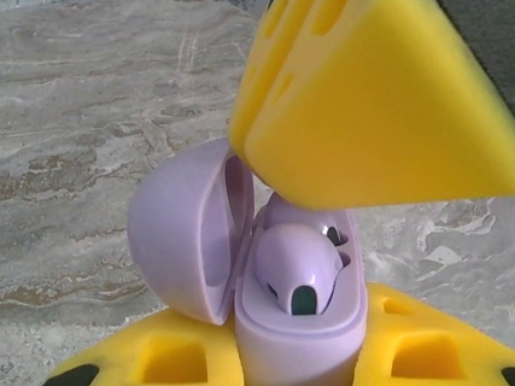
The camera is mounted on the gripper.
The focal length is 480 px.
Prompt: Which way must the lilac earbud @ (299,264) move to reach the lid, left or right?
Response: left

Prompt: Given a maximum jaw aperture of 3 cm, is the lilac earbud too wide to be grasped between the jaws?
Response: nope

